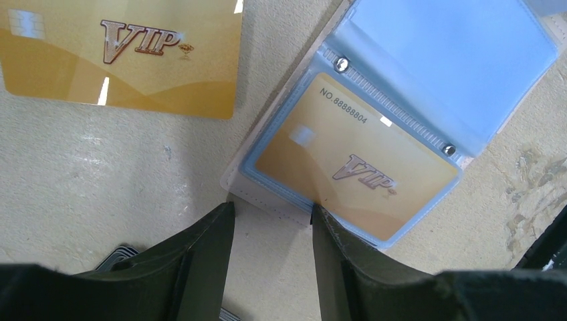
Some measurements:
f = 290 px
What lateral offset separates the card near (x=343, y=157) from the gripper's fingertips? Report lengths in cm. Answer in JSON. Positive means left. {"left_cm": -3.5}
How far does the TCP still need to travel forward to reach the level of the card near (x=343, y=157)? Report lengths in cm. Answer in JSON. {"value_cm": 1.3}
